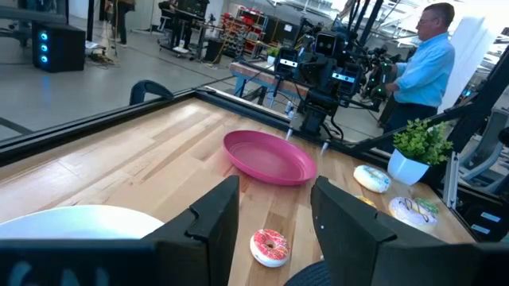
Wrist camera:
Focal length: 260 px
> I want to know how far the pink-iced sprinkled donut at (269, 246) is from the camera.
Its depth is about 12.3 inches.
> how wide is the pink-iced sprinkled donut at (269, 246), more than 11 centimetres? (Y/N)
N
